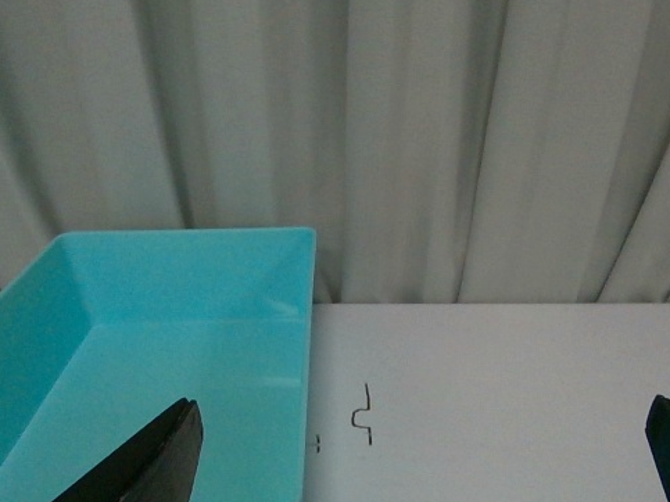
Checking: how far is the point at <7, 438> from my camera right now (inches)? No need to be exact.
17 in
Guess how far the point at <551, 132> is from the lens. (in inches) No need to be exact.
17 in
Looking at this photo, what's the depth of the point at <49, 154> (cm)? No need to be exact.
48 cm
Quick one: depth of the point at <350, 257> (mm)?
515 mm
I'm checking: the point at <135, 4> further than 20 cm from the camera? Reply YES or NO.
YES
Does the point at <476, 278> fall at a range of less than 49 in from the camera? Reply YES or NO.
YES
